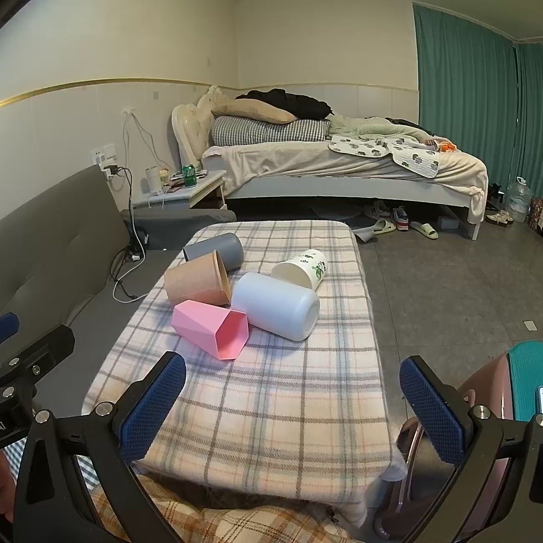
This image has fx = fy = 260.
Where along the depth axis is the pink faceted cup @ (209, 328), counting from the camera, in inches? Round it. Roughly 11 in.
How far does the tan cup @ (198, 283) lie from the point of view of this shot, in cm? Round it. Roughly 35 cm.
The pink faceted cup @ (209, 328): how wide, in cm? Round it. Roughly 6 cm.
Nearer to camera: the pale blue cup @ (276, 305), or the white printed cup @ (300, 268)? The pale blue cup.
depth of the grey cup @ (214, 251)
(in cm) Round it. Roughly 38 cm.
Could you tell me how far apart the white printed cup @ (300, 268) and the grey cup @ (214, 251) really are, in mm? Roughly 133 mm.
